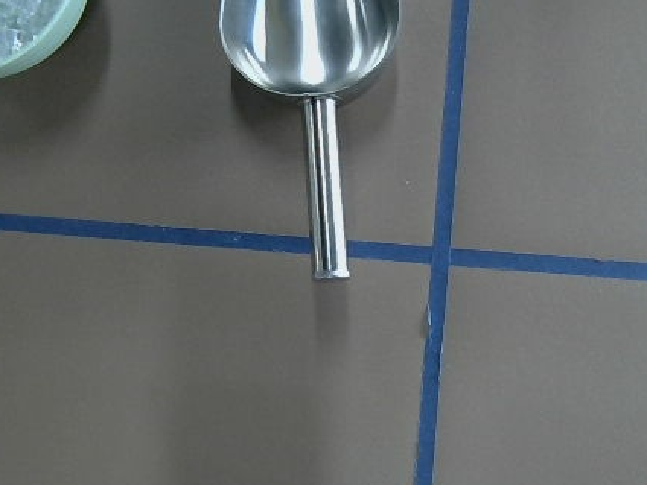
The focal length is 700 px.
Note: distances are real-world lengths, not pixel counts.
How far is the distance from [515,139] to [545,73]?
42mm

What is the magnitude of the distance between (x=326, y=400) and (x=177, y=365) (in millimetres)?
88

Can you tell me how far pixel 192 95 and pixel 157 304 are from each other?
4.92 inches

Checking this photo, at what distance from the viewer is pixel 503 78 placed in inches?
15.84

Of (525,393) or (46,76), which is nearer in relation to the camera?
(525,393)

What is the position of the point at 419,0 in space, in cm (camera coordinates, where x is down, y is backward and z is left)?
(-14.2, -40.9, -5.6)

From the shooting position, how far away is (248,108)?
16.31 inches

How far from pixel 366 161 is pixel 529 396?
6.37 inches

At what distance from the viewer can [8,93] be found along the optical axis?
1.401 ft

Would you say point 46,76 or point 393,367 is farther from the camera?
point 46,76

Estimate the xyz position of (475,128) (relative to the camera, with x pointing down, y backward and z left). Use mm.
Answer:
(-66, -402, -88)

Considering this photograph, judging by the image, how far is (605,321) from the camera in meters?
0.390

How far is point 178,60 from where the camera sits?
41.9 centimetres

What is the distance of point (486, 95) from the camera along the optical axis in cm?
40.3

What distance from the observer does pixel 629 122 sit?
0.395 meters

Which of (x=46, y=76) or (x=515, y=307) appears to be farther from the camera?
(x=46, y=76)

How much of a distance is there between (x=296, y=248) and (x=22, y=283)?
0.163m

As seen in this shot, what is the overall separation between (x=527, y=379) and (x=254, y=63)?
231 millimetres

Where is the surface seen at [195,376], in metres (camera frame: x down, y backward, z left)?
(0.077, -0.409, 0.074)

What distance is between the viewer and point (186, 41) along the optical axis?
419 mm

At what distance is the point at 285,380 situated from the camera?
0.404 meters
